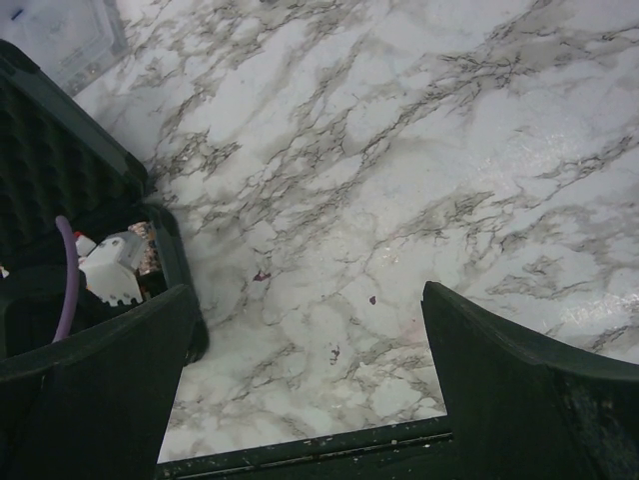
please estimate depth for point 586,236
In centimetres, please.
It's 36.5cm away.
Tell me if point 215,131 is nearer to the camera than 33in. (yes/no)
yes
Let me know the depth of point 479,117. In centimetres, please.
I'd say 39.7cm.
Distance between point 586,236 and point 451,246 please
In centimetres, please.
They're about 12.3cm apart.
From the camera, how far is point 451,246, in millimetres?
Point 451,246 sits about 412mm away.
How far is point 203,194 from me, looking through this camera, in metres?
Roughly 0.531m.
